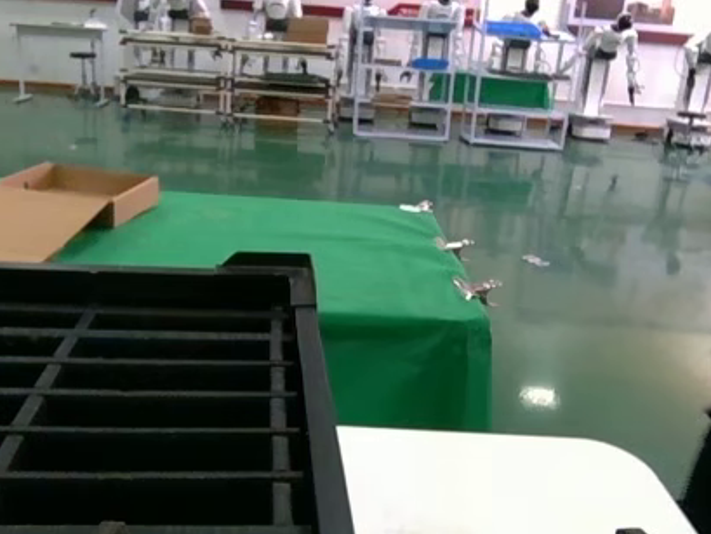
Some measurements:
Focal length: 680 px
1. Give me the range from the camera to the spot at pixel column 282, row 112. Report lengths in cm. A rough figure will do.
693
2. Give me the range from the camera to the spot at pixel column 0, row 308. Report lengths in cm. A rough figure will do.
49
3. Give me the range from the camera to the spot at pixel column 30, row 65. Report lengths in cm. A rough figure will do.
743
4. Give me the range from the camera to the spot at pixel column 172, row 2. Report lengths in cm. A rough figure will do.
675
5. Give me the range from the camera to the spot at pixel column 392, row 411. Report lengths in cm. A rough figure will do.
98
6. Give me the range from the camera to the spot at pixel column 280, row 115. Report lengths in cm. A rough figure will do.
694
